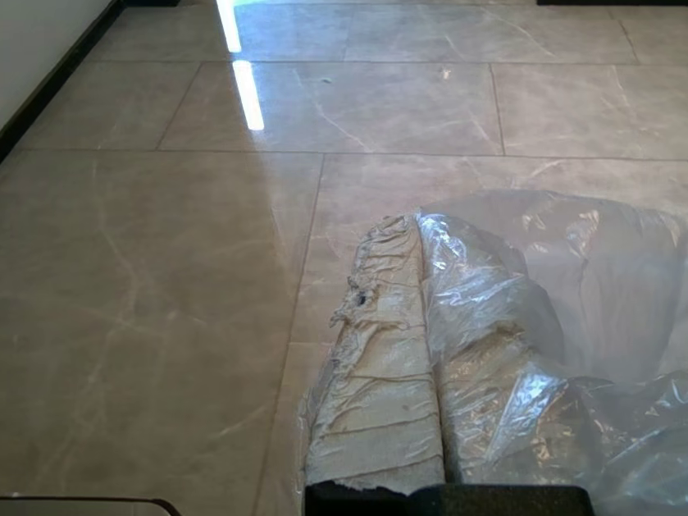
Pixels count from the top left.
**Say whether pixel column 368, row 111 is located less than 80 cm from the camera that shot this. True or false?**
false

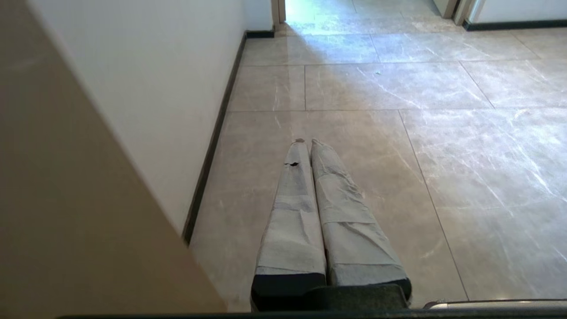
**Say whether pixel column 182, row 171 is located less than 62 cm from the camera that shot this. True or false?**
false

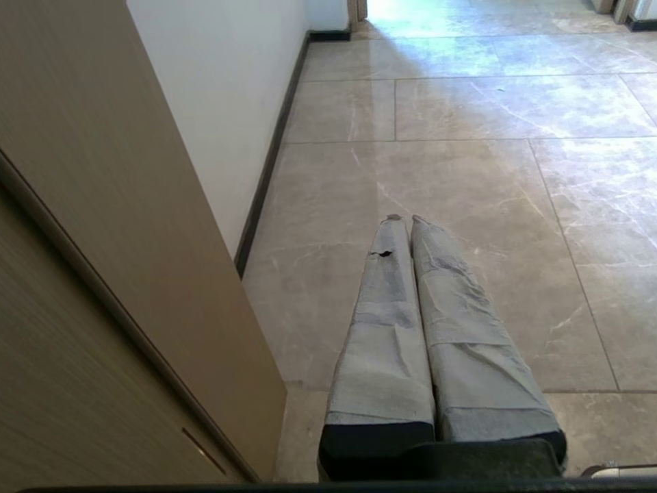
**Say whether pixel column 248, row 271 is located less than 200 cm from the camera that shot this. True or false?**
true

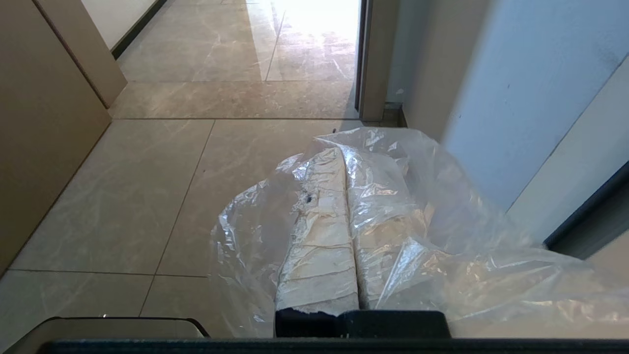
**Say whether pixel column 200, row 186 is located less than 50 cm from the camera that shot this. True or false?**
false

